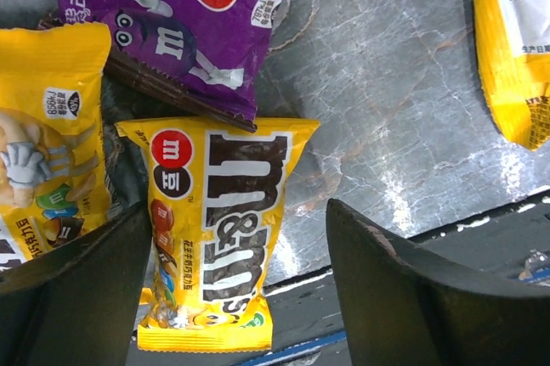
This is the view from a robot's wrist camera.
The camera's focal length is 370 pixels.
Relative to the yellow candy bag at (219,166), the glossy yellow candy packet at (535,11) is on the right in the image.
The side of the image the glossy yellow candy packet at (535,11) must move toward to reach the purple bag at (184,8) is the left.
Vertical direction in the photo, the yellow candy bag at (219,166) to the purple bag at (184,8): up.
